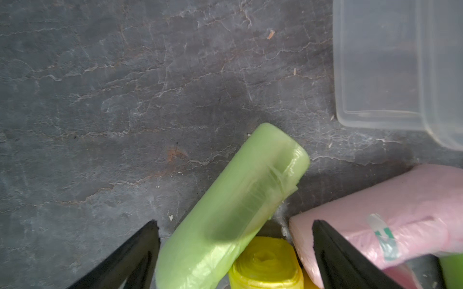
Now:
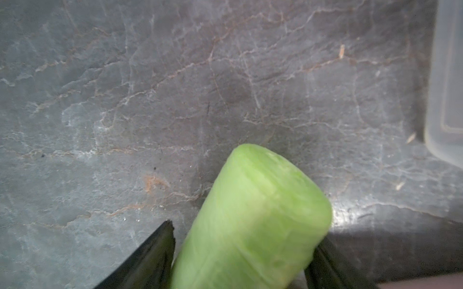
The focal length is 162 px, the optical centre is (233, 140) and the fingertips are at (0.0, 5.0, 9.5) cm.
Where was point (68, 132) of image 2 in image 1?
[105, 117]
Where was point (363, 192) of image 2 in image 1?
[312, 150]
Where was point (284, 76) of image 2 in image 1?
[265, 83]
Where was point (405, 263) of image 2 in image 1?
[339, 194]
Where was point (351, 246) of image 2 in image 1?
[308, 187]
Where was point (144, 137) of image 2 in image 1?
[171, 120]
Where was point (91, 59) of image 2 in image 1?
[135, 65]
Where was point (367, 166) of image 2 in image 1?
[312, 134]
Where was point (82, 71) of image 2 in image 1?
[127, 73]
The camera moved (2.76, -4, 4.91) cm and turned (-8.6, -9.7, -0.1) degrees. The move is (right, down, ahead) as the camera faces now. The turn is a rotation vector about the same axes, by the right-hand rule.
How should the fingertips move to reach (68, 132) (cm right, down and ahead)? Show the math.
In image 1: (105, 117)
Lens distortion: small
With the camera's turn undone = (105, 117) rotated by (8.6, 9.7, 0.1) degrees = (142, 95)
Disparity in x = 142 - 68 = 74 px
Pixels from centre = 142 - 233 = -91 px
Depth = (focal length · move right - pixels from centre · move ahead) / disparity = (162 · 2.76 - (-91) · 4.91) / 74 = (447.12 - (-446.81)) / 74 = 893.93 / 74 = 12.1 cm
Right of the camera = (x - centre x) · depth / focal length = (68 - 233) · 12.1 / 162 = -12.3 cm
Down from the camera = (y - centre y) · depth / focal length = (132 - 140) · 12.1 / 162 = -0.6 cm
From the fingertips = (right, down, depth) - fingertips = (-12.3, -0.6, 12.1) - (0.0, 5.0, 9.5) = (-12.3, -5.6, 2.6) cm
Between the fingers? no
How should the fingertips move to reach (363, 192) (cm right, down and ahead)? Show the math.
In image 1: (312, 150)
Lens distortion: small
With the camera's turn undone = (312, 150) rotated by (8.6, 9.7, 0.1) degrees = (350, 126)
Disparity in y = 126 - 192 = -66 px
Pixels from centre = 126 - 140 = -14 px
Depth = (focal length · move down - pixels from centre · move ahead) / disparity = (162 · (-4) - (-14) · 4.91) / (-66) = (-648 - (-68.74)) / (-66) = -579.26 / (-66) = 8.8 cm
Right of the camera = (x - centre x) · depth / focal length = (363 - 233) · 8.8 / 162 = 7.1 cm
Down from the camera = (y - centre y) · depth / focal length = (192 - 140) · 8.8 / 162 = 2.8 cm
From the fingertips = (right, down, depth) - fingertips = (7.1, 2.8, 8.8) - (0.0, 5.0, 9.5) = (7.1, -2.2, -0.7) cm
Between the fingers? no
